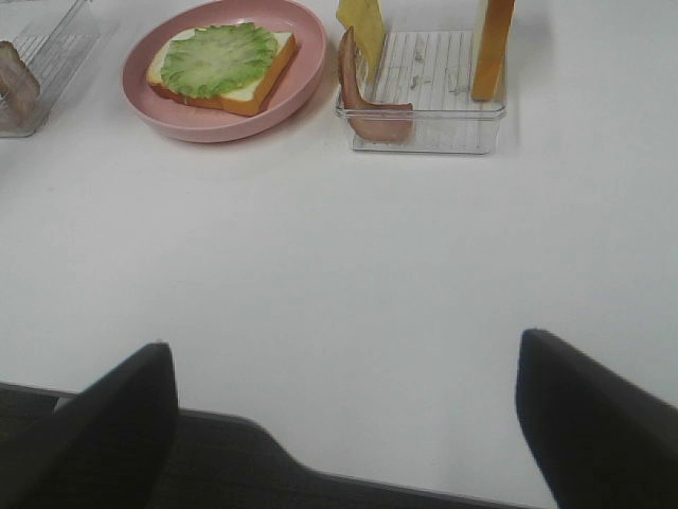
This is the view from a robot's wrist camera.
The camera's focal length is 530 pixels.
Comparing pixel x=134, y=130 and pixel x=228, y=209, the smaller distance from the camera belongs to pixel x=228, y=209.
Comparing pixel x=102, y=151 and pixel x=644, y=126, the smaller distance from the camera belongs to pixel x=644, y=126.
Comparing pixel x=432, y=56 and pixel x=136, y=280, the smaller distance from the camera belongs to pixel x=136, y=280.
